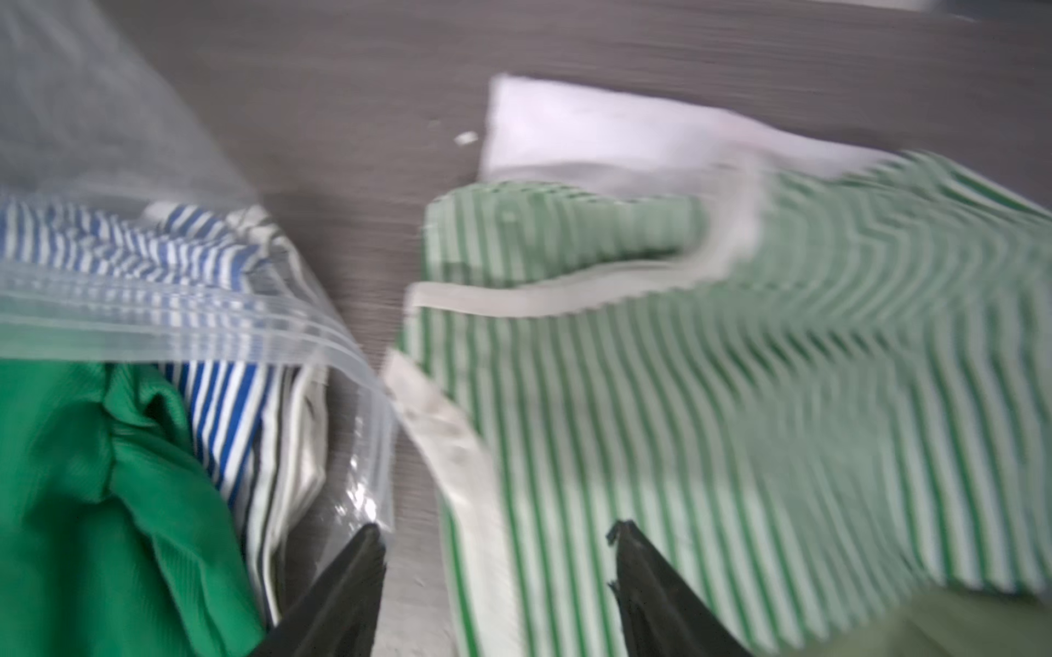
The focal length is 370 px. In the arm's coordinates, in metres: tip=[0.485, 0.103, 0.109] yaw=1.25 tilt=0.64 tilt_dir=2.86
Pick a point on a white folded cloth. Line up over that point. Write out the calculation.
White folded cloth: at (598, 135)
Where the gripper would land: (521, 492)
Offset right in the picture ≈ 0.037 m
Offset up in the picture ≈ 0.157 m
Picture right, in the arm's axes = (cos(yaw), sin(yaw)) = (cos(1.25), sin(1.25)) = (0.315, 0.949)
Picture up, in the arm's axes = (-sin(yaw), cos(yaw)) = (-0.949, 0.315)
Move = offset right · picture right + offset up · picture up = 0.037 · (0.315, 0.949) + 0.157 · (-0.949, 0.315) = (-0.137, 0.085) m
Goal = tip + move = (0.485, 0.103) + (-0.137, 0.085) = (0.348, 0.188) m
Length of the move = √((-0.137)² + 0.085²) = 0.161 m
Lined up already (within 0.02 m)? 0.161 ≥ 0.02, so no
